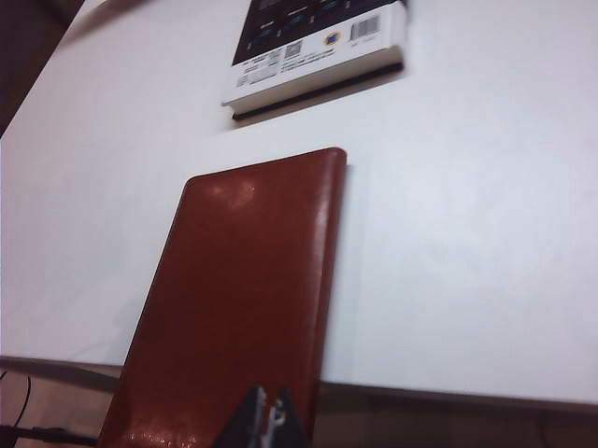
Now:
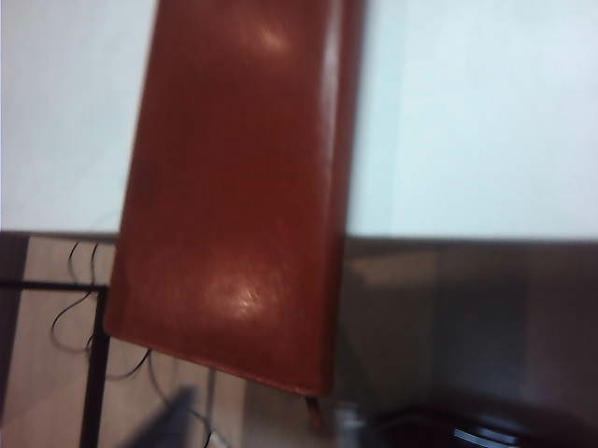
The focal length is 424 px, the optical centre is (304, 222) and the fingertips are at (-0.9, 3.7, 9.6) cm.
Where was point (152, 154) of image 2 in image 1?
[166, 300]
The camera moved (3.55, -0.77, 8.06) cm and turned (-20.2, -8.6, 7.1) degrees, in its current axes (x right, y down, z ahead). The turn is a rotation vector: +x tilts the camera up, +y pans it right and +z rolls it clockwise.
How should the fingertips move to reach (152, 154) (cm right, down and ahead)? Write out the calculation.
In image 1: (166, 300)
Lens distortion: small
Without the rotation = (166, 300) rotated by (20.2, 8.6, -7.1) degrees = (236, 161)
Shift in x = 236 - 152 = 84 px
Pixels from centre = 236 - 304 = -68 px
Depth = (focal length * move right - pixels from centre * move ahead) / shift = (424 * 3.55 - (-68) * 8.06) / 84 = (1505.2 - (-548.08)) / 84 = 2053.28 / 84 = 24.4 cm
Right of the camera = (x - centre x) * depth / focal length = (152 - 304) * 24.4 / 424 = -8.7 cm
Down from the camera = (y - centre y) * depth / focal length = (154 - 222) * 24.4 / 424 = -3.9 cm
Offset = (right, down, depth) - fingertips = (-8.7, -3.9, 24.4) - (-0.9, 3.7, 9.6) = (-7.8, -7.6, 14.8) cm
Would the fingertips close on that exact spot? no
